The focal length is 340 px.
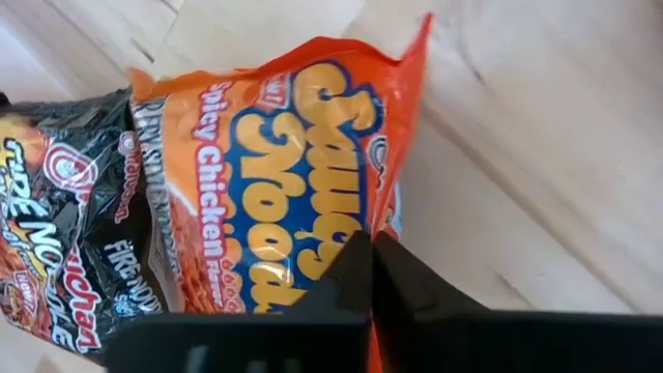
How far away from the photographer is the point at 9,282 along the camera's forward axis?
0.567ft

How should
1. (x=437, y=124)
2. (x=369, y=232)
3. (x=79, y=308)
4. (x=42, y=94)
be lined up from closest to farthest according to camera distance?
(x=369, y=232) < (x=437, y=124) < (x=79, y=308) < (x=42, y=94)

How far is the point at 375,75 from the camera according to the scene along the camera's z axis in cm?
10.0

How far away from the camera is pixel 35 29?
0.184 meters

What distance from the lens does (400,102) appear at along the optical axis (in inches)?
3.90

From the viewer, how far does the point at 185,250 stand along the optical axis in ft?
0.402

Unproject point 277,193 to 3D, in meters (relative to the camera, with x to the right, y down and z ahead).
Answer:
(-0.019, 0.002, 0.108)

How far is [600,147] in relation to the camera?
0.112 m

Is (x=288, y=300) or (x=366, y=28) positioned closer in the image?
(x=288, y=300)

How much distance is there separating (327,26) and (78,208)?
12.9 centimetres

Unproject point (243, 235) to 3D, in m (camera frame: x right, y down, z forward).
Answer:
(-0.031, 0.016, 0.112)

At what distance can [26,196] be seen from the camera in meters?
0.148

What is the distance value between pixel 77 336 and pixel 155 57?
0.138 m

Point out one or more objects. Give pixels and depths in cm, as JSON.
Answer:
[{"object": "orange Spicy Chicken packet", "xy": [280, 197], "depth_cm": 10.8}]

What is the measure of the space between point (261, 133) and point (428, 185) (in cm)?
6.8

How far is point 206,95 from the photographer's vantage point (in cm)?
12.0

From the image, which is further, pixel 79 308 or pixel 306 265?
pixel 79 308

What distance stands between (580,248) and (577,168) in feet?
0.096
